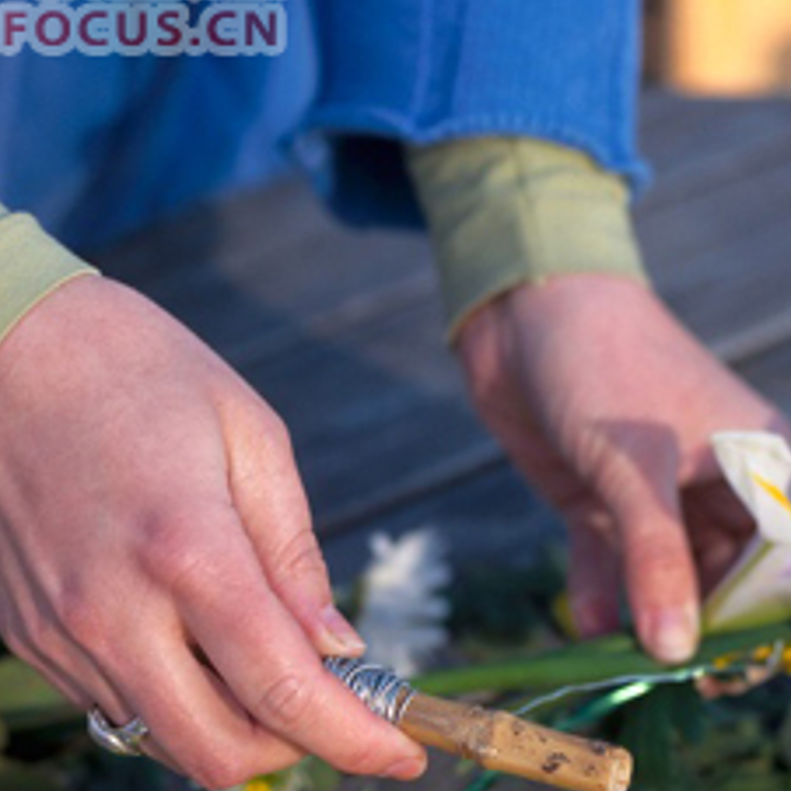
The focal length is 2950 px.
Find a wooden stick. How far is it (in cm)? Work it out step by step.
Location: (519, 747)
Edge pixels: (400, 712), (631, 778)
Size in the image = √((631 − 400)² + (778 − 712)²) = 240 px
True size ≈ 6.0 cm
Distance from the camera = focal length × true size / size in the image = 2950 × 6.0 / 240 = 73.8 cm
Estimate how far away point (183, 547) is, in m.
0.708
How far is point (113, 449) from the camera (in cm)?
71.8
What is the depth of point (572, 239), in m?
0.920
